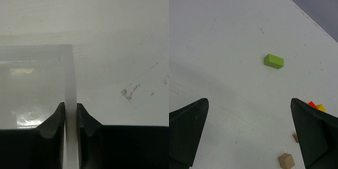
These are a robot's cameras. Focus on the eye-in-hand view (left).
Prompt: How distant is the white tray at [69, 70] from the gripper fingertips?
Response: 6.6 cm

